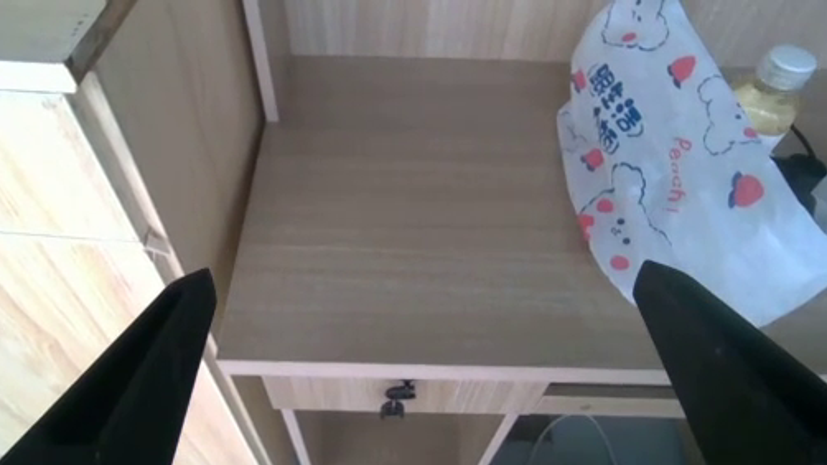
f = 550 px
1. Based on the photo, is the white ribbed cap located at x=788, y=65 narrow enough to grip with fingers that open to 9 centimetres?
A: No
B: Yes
B: Yes
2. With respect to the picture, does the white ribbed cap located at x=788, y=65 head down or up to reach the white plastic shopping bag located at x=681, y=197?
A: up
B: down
B: down
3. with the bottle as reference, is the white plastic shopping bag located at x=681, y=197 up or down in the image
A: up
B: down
B: down
